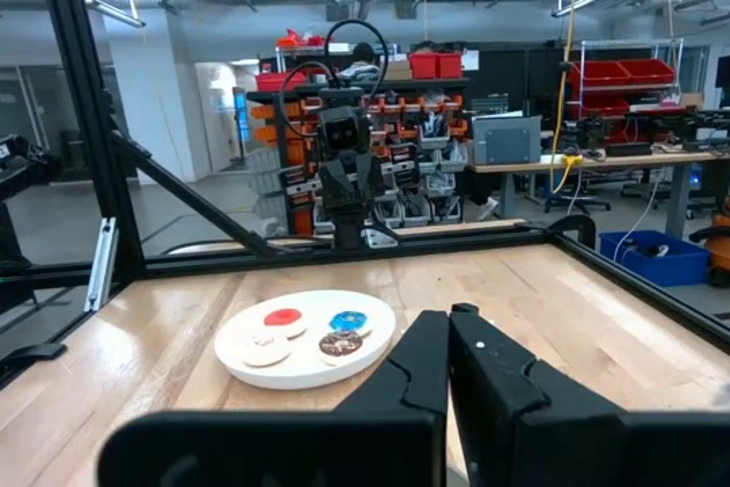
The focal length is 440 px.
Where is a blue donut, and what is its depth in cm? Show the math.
Position in the image: (349, 319)
Opposite edges: (331, 321), (365, 321)
Span in pixels = 365 − 331 = 34 px
Actual span ≈ 4.0 cm
Distance from the camera = focal length × actual span / span in pixels = 440 × 4.0 / 34 = 51.8 cm
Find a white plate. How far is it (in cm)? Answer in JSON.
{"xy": [300, 372], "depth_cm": 41.0}
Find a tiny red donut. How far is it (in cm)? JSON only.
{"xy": [283, 317], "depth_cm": 50.8}
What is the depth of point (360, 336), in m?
0.468
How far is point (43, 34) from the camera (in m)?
4.071
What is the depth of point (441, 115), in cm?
217.4
